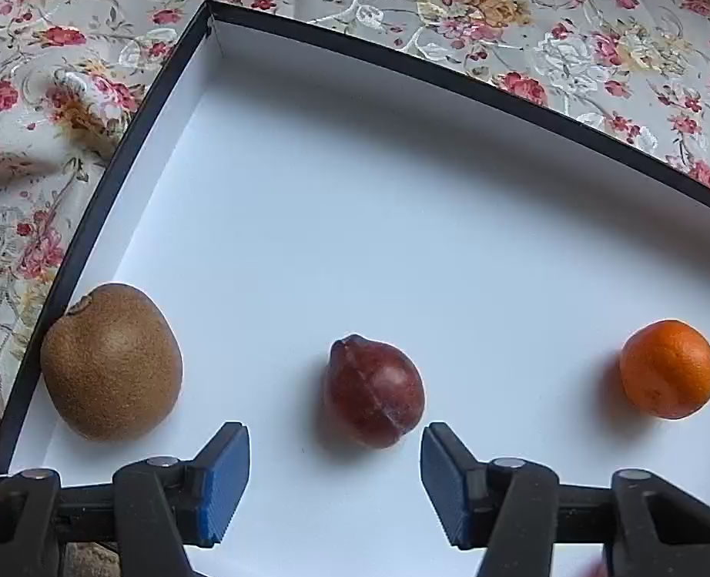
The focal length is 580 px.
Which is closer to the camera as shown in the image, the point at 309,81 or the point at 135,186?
the point at 135,186

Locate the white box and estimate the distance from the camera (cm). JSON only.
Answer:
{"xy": [410, 201], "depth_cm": 24.7}

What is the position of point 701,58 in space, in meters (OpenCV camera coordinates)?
(0.215, -0.143, 0.290)

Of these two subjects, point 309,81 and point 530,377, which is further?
point 309,81

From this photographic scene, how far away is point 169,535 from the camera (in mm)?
74

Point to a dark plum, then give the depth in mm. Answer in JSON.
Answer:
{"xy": [373, 391], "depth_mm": 198}

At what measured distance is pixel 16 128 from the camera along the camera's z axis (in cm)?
22.3

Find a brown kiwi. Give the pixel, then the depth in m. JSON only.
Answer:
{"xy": [111, 372], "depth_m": 0.179}

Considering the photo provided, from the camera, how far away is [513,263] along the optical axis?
9.56 inches

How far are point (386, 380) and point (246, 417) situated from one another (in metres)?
0.062

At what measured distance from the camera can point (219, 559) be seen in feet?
0.683

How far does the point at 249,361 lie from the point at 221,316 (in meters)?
0.022

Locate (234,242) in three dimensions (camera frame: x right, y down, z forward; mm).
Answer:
(-51, -20, 239)

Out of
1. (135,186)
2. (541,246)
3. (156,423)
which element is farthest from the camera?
(541,246)

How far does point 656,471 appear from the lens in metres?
0.224

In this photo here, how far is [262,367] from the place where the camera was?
0.227 m

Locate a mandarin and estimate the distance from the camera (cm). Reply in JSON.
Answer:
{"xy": [669, 368], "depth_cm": 20.0}

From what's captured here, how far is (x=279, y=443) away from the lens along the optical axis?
220mm

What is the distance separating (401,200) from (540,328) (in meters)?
0.081

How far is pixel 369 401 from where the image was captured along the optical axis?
0.197 m

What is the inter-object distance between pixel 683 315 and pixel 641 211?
0.053m
